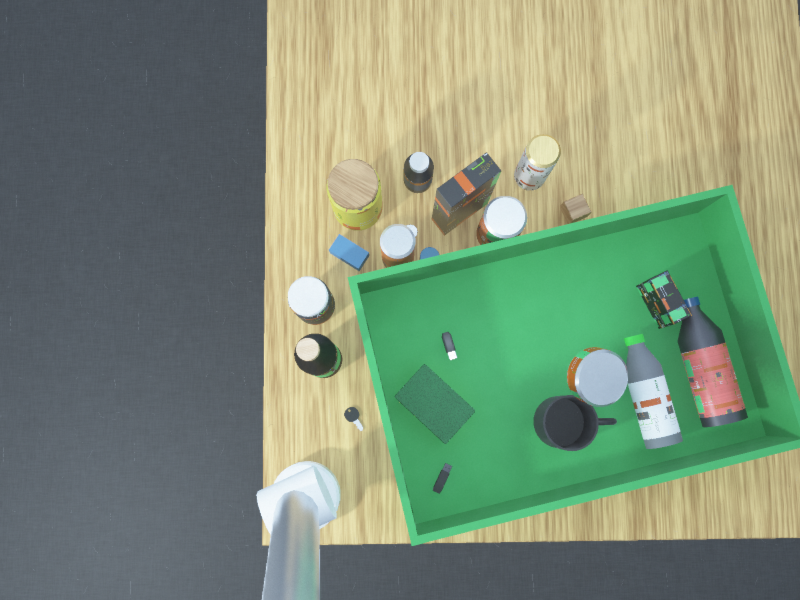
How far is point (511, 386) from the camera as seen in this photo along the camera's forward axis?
127.1 cm

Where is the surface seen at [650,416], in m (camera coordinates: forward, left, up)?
(1.213, -0.385, -0.179)

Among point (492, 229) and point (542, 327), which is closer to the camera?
point (492, 229)

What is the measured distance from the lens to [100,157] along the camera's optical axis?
220.2 cm

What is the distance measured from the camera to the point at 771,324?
1.167 m

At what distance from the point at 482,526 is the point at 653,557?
1.130 m

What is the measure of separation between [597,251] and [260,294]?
1.106 meters

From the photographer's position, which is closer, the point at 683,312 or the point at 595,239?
the point at 683,312

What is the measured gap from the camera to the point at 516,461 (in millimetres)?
1255

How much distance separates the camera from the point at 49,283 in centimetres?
215.4

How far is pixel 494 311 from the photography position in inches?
50.69

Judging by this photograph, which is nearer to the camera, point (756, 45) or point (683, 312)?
point (683, 312)

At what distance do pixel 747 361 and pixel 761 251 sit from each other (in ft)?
0.618

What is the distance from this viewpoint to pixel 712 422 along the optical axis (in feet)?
3.964

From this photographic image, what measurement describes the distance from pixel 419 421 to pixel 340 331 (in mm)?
194

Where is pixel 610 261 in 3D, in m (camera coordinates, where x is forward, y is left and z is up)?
(1.299, -0.347, 0.063)

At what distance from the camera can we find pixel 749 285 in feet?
3.917
